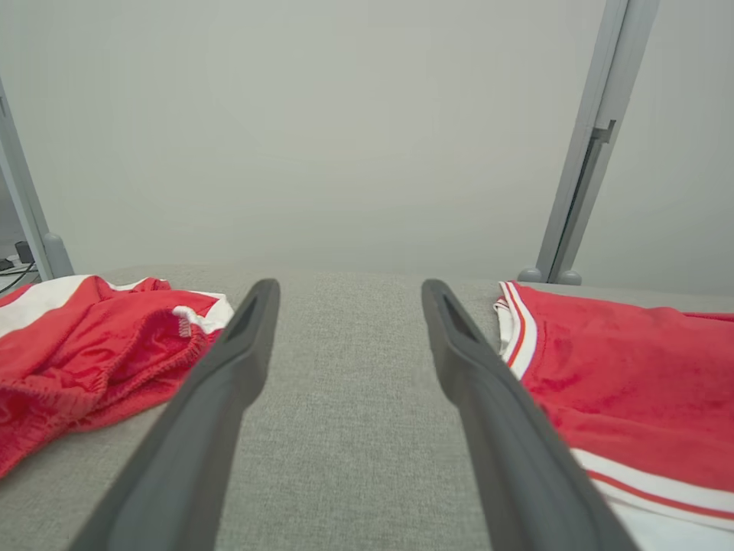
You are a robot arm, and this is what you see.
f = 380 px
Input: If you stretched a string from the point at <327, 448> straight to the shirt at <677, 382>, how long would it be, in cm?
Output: 21.3
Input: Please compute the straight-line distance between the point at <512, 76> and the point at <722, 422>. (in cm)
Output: 49.8
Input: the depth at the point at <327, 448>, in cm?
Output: 20.9
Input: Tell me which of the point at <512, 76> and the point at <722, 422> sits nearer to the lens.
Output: point at <722, 422>
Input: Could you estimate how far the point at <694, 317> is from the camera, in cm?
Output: 25.9
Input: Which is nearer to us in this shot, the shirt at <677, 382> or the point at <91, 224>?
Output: shirt at <677, 382>
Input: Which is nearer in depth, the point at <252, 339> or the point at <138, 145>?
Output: point at <252, 339>
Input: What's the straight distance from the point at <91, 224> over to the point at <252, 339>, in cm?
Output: 84.0
